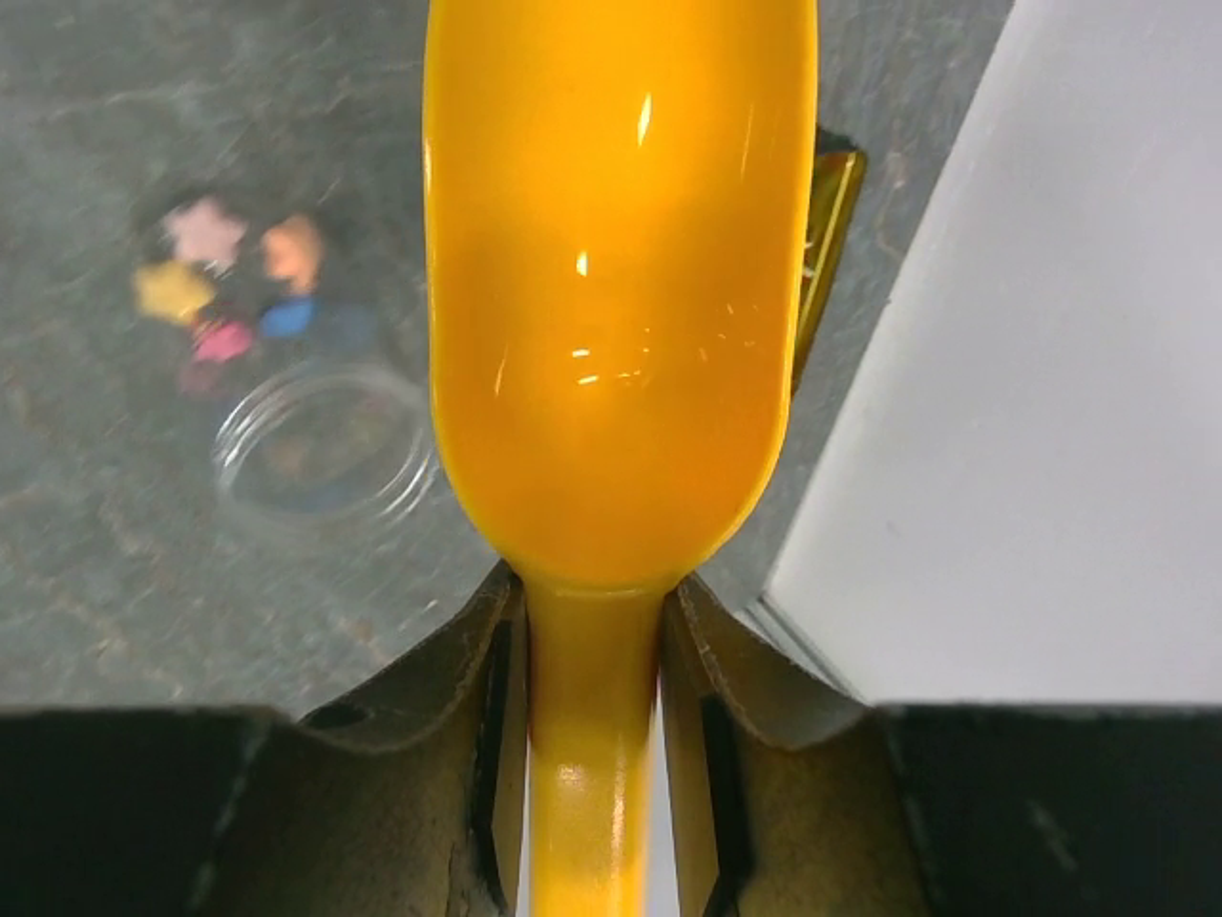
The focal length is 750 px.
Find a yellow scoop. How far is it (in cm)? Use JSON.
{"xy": [617, 148], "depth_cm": 10.4}
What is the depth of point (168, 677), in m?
0.41
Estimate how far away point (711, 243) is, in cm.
10.9
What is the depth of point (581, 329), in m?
0.11
